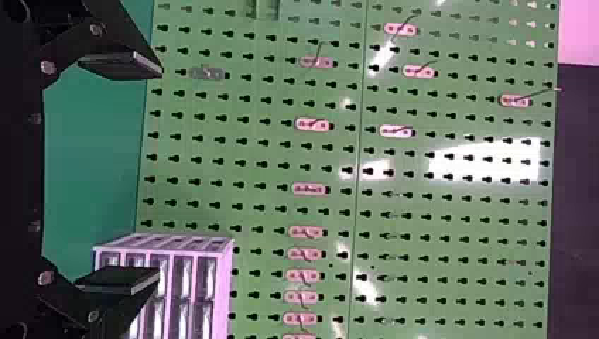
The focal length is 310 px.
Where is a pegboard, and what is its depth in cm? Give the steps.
Location: (417, 160)
Endpoints: (141, 169), (550, 169)
Apparent span = 550 − 141 = 409 px
Physical span ≈ 96.5 cm
Depth = focal length × physical span / apparent span = 310 × 96.5 / 409 = 73.1 cm
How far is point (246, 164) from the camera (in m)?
0.689
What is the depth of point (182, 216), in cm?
67.6
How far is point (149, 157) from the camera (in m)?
0.683
